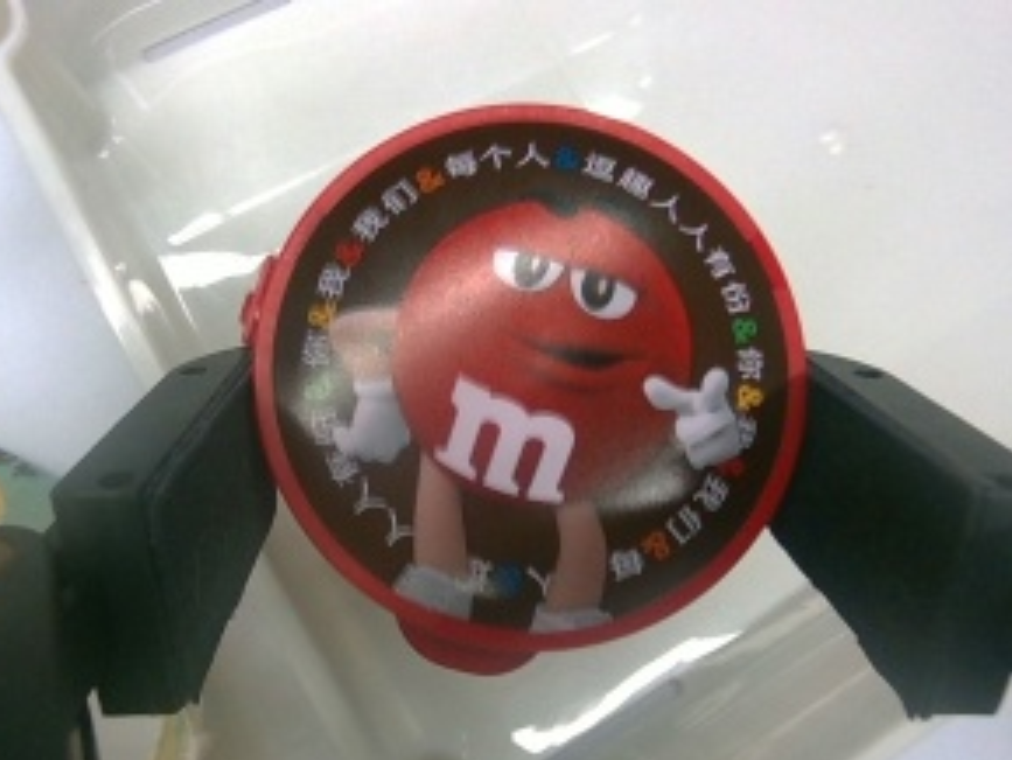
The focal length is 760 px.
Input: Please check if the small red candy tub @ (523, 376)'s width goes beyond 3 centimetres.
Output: Yep.
